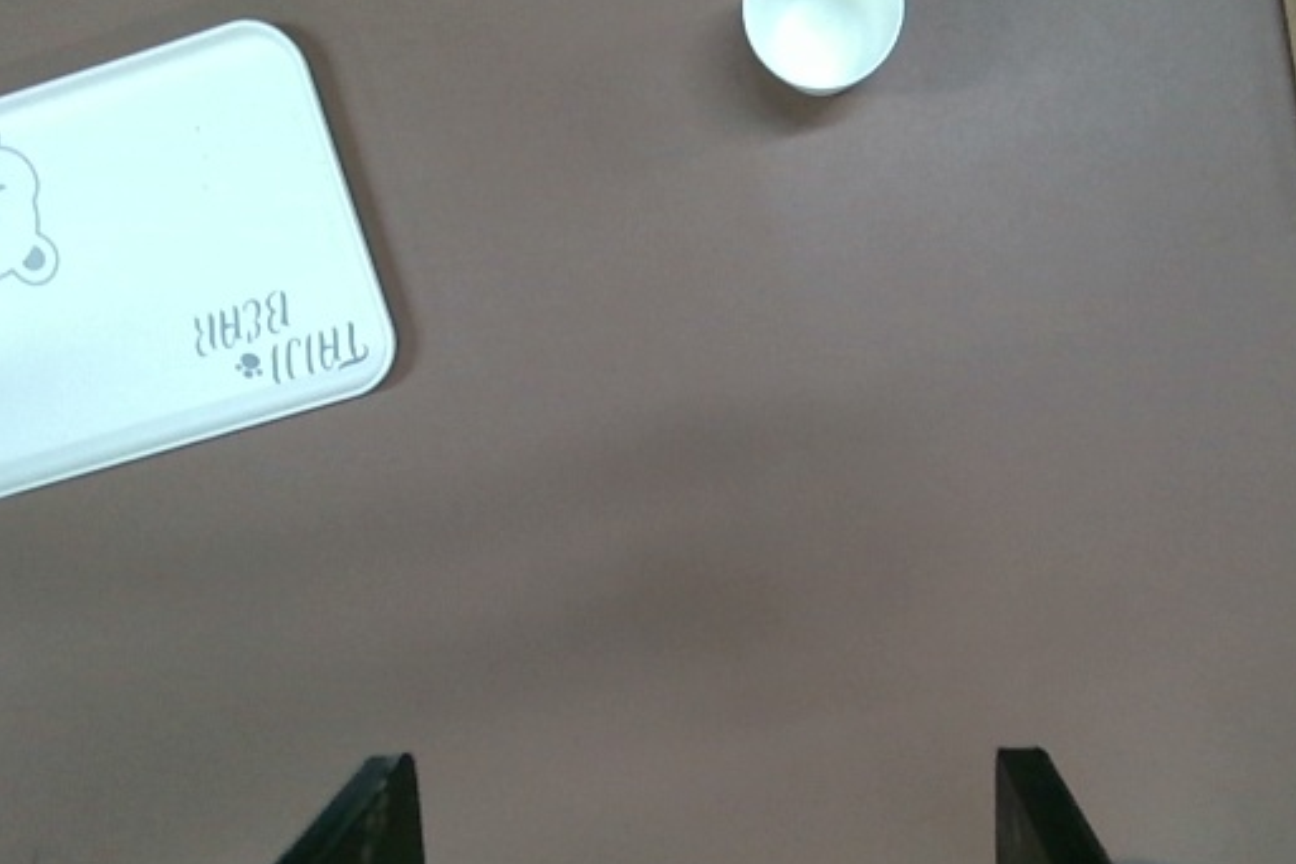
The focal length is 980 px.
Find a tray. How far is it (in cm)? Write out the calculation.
Position in the image: (168, 284)
Edge pixels: (79, 74), (185, 443)
Span in pixels = sqrt((185 - 79)**2 + (443 - 74)**2) = 384 px
Real span ~ 22.3 cm
Distance = focal length * real span / span in pixels = 980 * 22.3 / 384 = 56.9 cm
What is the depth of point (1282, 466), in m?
0.56
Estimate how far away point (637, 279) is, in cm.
56.7
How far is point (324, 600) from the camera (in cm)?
60.8
